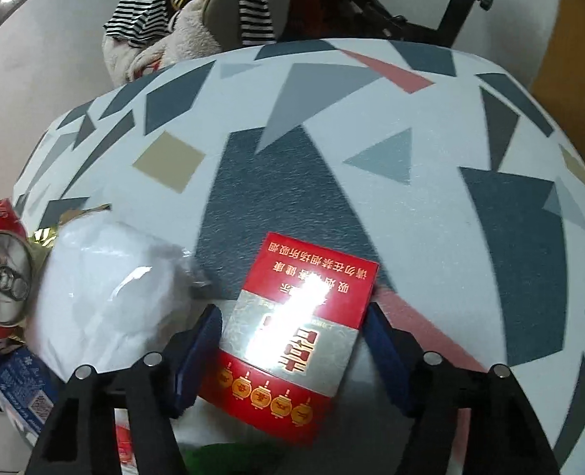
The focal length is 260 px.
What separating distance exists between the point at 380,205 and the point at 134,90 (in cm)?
41.3

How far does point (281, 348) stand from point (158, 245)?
0.249 ft

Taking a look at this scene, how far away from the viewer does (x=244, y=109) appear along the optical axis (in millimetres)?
218

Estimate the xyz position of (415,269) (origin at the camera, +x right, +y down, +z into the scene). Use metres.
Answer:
(0.068, 0.018, 0.130)

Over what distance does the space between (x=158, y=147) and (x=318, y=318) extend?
0.22 m

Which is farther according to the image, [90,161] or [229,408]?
[90,161]

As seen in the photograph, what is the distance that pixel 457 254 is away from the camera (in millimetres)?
130

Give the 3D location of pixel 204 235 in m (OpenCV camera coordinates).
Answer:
(-0.057, -0.002, 0.160)

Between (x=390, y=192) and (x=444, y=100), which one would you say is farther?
(x=444, y=100)

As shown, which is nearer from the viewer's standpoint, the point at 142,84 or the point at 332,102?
the point at 332,102

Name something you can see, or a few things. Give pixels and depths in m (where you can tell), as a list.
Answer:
- red cigarette pack (293, 336): 0.105 m
- white plastic bag (108, 294): 0.093 m
- blue box (21, 386)

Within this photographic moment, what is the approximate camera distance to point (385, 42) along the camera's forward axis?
0.27 m

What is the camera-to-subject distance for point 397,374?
0.07 meters

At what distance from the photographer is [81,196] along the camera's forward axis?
0.21 m

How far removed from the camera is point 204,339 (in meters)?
0.09

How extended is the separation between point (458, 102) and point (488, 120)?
0.04 m

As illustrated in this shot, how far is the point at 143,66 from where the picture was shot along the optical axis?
49.8 cm

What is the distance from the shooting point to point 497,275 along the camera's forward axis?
4.68 inches
